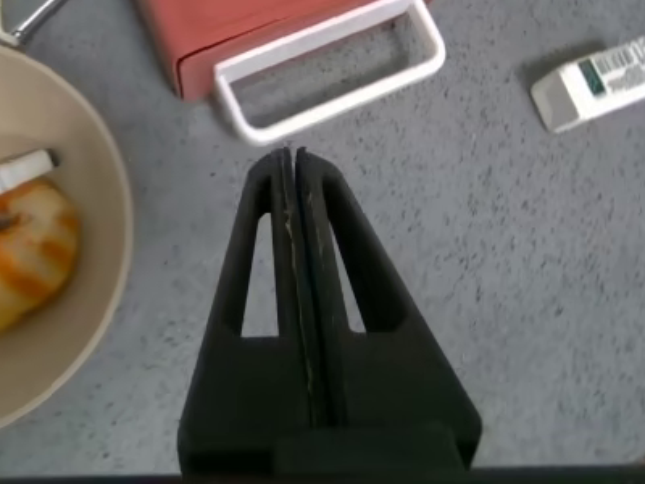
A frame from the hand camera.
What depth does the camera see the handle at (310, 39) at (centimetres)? 32.9 centimetres
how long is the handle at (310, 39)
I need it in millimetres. 148 millimetres
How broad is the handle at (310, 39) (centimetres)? 5.7 centimetres
